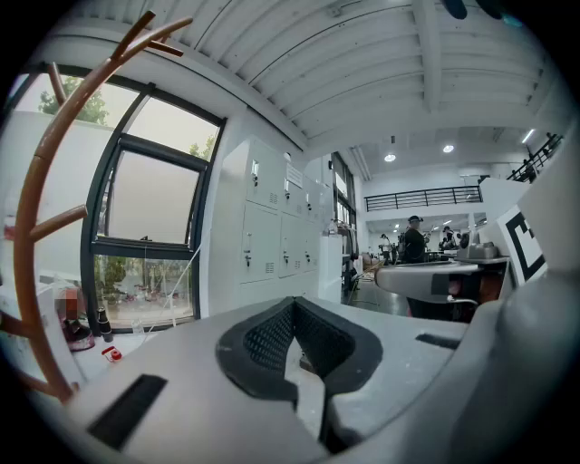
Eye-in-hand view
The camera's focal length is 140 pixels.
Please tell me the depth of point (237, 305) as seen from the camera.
About 25.0 inches

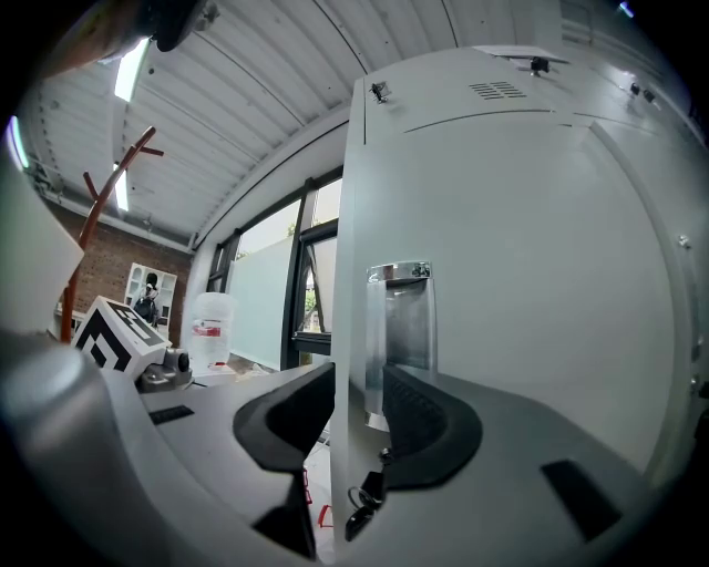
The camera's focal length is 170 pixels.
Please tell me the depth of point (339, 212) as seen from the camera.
About 6.9 inches

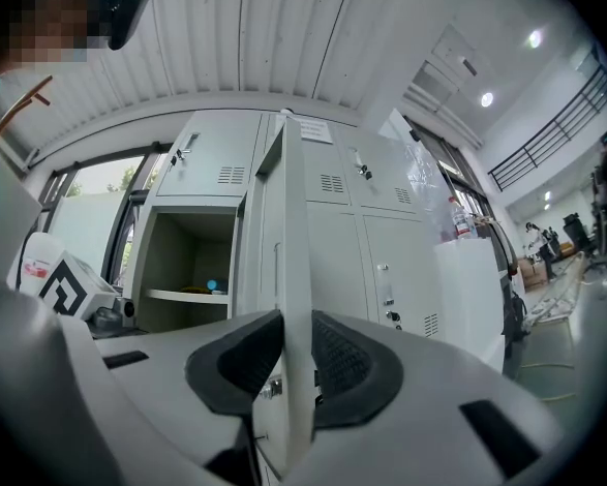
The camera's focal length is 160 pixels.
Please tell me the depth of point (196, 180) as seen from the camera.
About 13.8 inches

